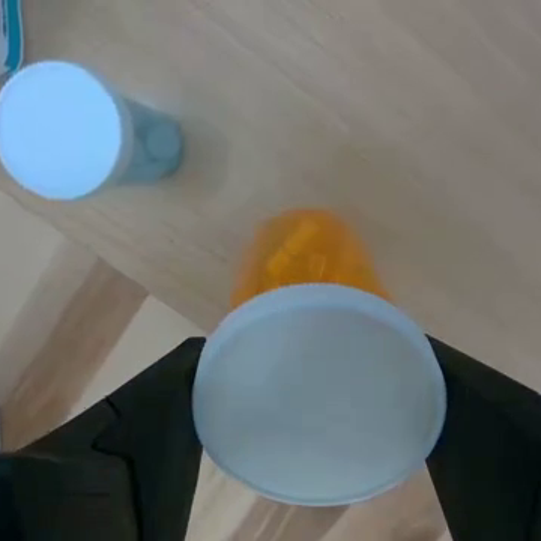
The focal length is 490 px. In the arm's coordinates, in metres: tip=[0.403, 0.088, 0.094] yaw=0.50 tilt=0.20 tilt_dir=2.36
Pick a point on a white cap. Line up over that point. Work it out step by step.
White cap: pixel (322, 403)
Where the gripper would land: (304, 360)
Error right in the picture ≈ 0.003 m
Error up in the picture ≈ 0.002 m
Picture right, in the arm's axes = (cos(yaw), sin(yaw)) = (cos(0.50), sin(0.50)) = (0.878, 0.479)
Picture up, in the arm's axes = (-sin(yaw), cos(yaw)) = (-0.479, 0.878)
Move = error right × picture right + error up × picture up = 0.003 × (0.878, 0.479) + 0.002 × (-0.479, 0.878) = (0.002, 0.003) m
New position = tip + move = (0.403, 0.088) + (0.002, 0.003) = (0.405, 0.091) m
Length of the move = √(0.002² + 0.003²) = 0.004 m
Lined up to begin with (within 0.02 m)? 0.004 < 0.02, so yes
